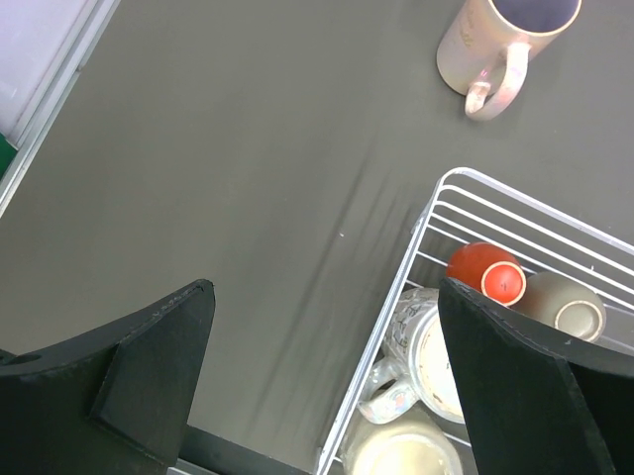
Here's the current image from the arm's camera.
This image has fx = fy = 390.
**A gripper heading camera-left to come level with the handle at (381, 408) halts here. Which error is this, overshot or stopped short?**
overshot

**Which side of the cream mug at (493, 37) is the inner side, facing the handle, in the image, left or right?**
left

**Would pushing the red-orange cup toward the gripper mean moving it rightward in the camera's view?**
no

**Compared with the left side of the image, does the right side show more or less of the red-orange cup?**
more

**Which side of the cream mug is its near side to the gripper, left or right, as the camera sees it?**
left

